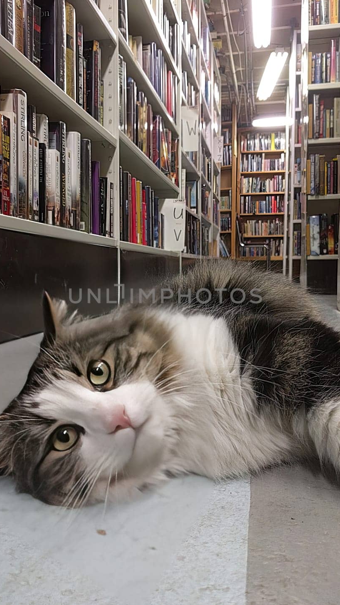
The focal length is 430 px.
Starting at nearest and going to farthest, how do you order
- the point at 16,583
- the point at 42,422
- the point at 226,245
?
1. the point at 16,583
2. the point at 42,422
3. the point at 226,245

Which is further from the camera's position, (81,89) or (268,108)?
(268,108)

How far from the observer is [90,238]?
1.45m

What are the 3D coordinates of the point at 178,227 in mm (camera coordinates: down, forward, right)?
(-475, 2707, 55)

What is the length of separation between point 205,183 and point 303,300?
3708mm

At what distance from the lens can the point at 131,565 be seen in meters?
0.42

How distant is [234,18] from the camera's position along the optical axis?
5.16m

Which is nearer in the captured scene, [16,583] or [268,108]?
[16,583]

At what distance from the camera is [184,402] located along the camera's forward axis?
60 centimetres

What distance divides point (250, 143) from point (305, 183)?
13.2 ft

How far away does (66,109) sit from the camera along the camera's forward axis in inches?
52.6

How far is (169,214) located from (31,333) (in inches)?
82.0

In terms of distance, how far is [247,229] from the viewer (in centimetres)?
746

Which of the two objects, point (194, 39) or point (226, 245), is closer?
point (194, 39)

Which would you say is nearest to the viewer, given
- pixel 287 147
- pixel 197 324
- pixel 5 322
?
pixel 197 324

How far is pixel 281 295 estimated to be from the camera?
1.09m

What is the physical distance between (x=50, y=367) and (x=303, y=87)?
3.86m

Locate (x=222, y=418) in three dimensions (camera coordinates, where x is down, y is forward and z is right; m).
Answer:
(0.17, 0.62, 0.08)

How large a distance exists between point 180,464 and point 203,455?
0.11 feet

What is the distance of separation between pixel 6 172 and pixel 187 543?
92cm

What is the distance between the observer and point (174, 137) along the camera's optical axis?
3115 millimetres

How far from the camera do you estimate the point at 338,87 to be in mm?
3607

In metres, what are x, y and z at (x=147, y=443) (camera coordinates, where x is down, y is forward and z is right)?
(0.17, 0.53, -0.03)
